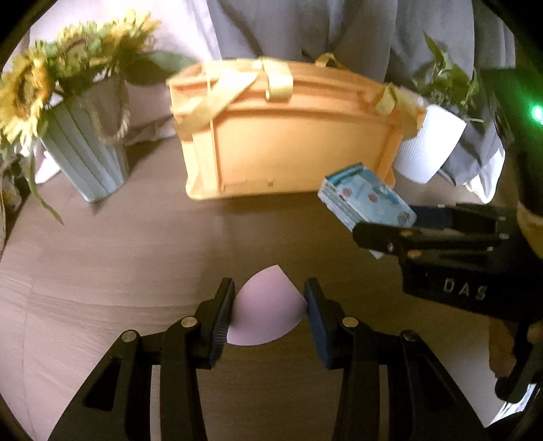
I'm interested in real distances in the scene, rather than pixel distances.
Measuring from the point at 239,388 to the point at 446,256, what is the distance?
0.512ft

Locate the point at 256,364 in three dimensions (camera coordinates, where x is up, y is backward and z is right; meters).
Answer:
(-0.103, -0.136, -0.010)

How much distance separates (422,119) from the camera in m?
0.18

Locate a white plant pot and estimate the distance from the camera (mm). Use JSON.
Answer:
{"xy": [429, 146], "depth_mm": 248}

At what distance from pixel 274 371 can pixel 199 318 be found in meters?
0.10

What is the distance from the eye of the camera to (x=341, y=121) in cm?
18.7

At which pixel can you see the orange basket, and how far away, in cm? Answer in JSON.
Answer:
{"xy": [288, 142], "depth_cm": 20.5}

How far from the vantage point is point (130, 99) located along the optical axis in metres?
0.26

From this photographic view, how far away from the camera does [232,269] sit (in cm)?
18.8

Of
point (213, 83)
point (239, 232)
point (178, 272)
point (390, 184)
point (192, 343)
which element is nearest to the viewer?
point (192, 343)

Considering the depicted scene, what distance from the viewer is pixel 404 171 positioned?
12.39 inches

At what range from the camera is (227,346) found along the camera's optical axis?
14.3cm

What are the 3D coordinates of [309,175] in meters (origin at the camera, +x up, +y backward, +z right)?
(0.067, -0.245, 0.049)

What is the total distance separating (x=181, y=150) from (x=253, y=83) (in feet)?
0.75

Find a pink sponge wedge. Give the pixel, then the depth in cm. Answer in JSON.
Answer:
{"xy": [266, 307], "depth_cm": 10.0}

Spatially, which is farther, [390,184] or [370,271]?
[390,184]

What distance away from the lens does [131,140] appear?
33.6 cm

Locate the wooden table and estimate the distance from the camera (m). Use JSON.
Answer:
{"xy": [119, 265], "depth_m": 0.177}

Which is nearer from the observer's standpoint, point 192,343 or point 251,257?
point 192,343

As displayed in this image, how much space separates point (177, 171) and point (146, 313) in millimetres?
206

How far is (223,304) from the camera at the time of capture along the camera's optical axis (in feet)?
0.30

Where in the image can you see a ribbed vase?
(85, 156)
